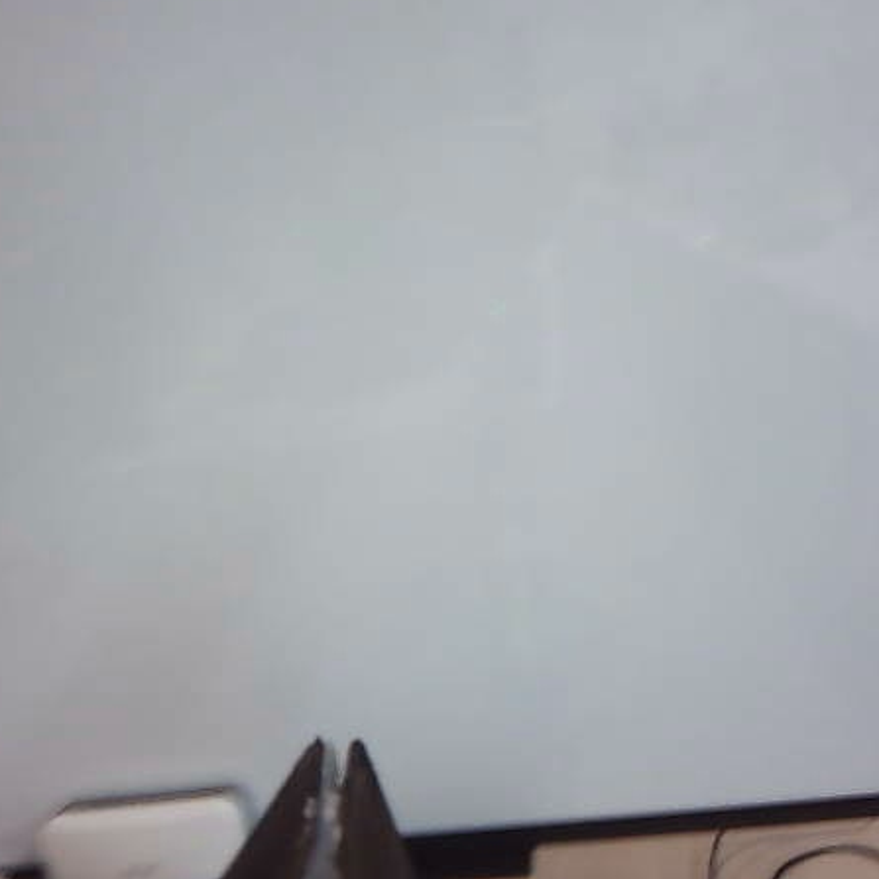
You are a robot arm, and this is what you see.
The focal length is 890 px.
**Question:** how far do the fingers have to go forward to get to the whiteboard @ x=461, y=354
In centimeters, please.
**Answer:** 35.7 centimeters

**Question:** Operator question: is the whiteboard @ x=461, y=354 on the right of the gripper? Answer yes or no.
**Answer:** Yes

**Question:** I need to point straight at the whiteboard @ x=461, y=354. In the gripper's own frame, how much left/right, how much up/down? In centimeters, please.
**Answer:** 2.2 centimeters to the right and 14.3 centimeters down

